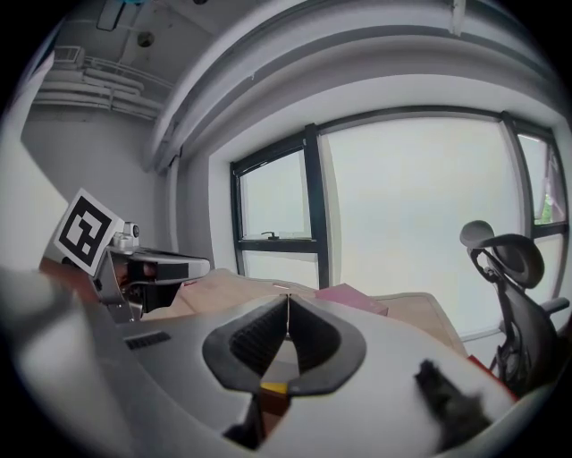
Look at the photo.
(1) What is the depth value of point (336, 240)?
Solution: Approx. 922 mm
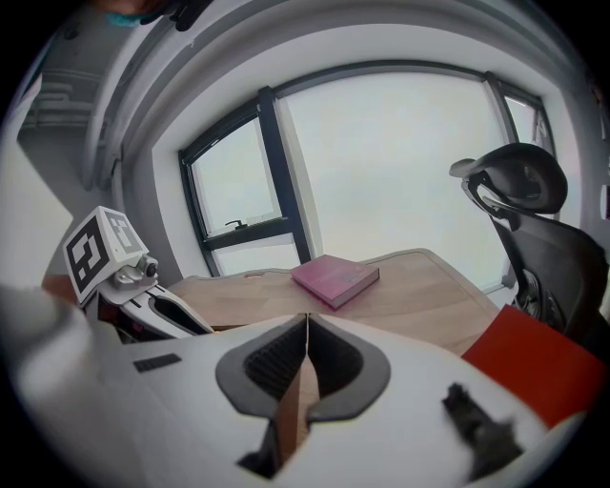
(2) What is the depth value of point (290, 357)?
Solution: Approx. 77 mm
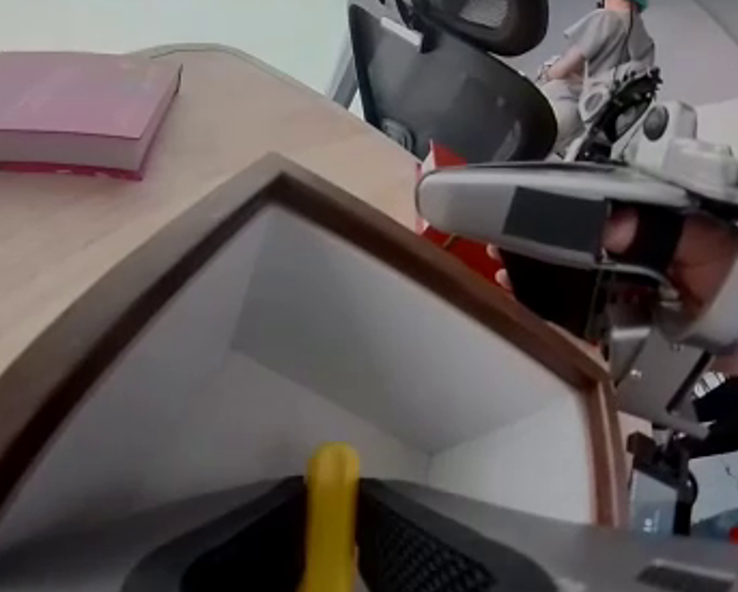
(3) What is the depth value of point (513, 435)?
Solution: Approx. 111 mm
